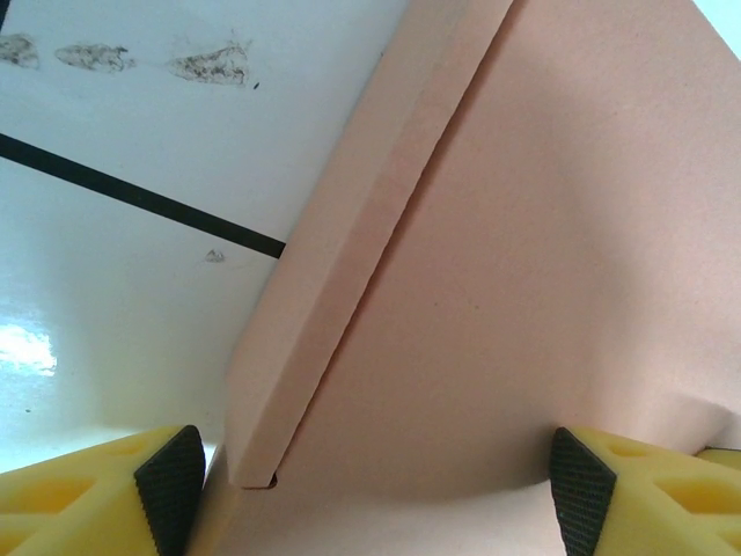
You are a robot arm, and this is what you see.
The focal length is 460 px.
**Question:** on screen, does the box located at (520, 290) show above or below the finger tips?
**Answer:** Above.

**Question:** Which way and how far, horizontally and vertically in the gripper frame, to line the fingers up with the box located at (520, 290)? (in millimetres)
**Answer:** Right by 28mm and up by 31mm.

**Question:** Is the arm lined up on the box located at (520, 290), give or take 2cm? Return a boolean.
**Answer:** False

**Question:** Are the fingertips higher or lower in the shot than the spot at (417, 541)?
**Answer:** Higher.

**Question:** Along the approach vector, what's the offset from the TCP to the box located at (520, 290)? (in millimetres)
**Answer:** 10mm.

